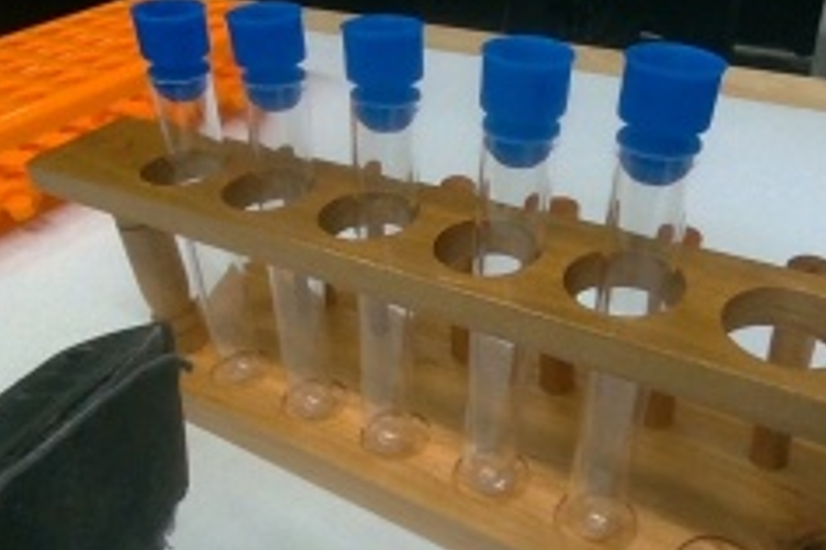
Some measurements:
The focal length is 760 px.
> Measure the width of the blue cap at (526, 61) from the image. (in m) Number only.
0.015
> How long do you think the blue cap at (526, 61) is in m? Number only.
0.023
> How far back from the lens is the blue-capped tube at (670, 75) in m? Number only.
0.116
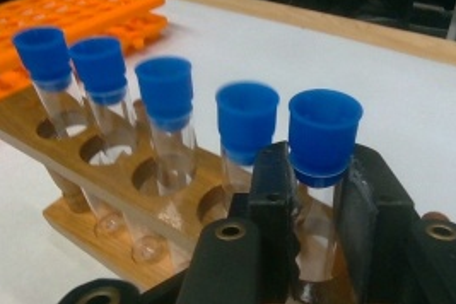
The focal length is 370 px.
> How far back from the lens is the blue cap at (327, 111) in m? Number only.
0.075
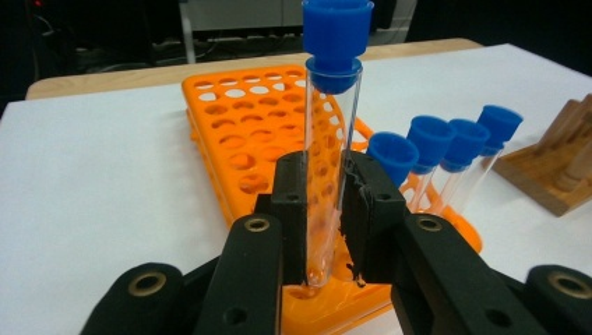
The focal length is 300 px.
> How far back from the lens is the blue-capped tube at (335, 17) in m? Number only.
0.057
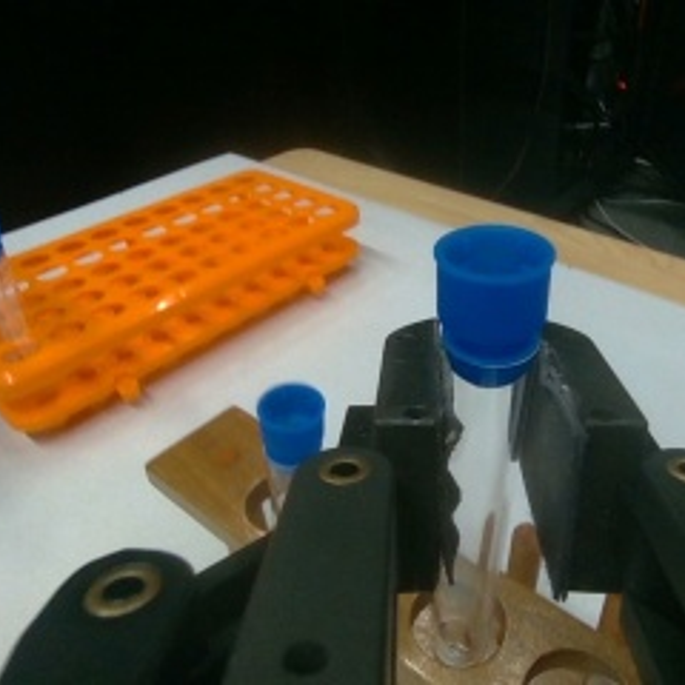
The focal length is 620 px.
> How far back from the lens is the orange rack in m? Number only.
0.353
